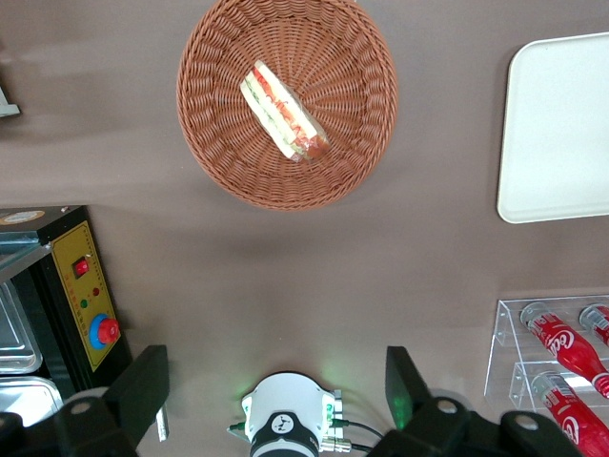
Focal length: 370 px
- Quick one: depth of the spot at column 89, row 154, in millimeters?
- 577 mm
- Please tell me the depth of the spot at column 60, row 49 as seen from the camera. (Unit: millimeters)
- 523 mm
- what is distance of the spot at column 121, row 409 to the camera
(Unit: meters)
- 0.113 m
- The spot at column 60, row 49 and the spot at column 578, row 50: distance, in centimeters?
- 71.9 cm
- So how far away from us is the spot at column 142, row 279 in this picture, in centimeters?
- 65.8 cm
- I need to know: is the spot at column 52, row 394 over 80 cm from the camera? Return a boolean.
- false
